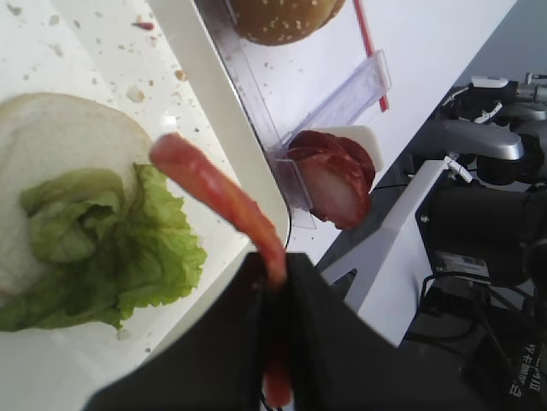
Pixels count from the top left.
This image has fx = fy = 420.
pixel (367, 71) distance to camera: 36 centimeters
pixel (464, 90)-pixel (470, 269) closer to camera: pixel (470, 269)
pixel (357, 41) depth (from camera): 35 centimeters
depth reading for pixel (298, 97): 31 centimeters
depth to pixel (286, 336): 11 centimeters
depth at pixel (226, 275): 27 centimeters
